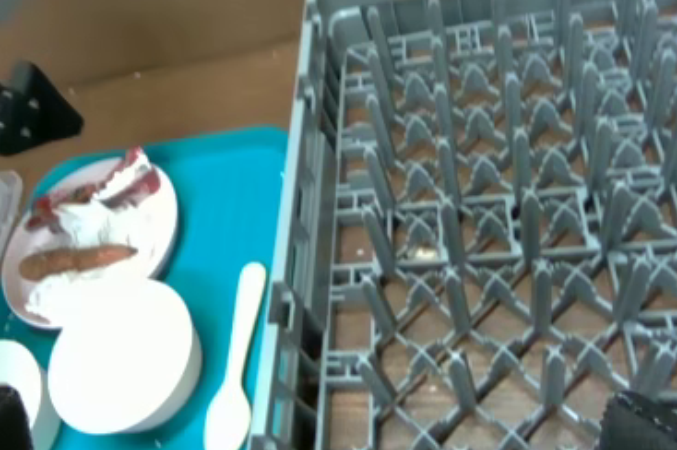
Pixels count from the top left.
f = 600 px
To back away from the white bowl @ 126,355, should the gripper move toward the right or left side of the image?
Right.
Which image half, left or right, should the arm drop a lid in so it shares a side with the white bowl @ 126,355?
Left.
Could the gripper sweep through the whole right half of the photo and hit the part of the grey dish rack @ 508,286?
Yes.
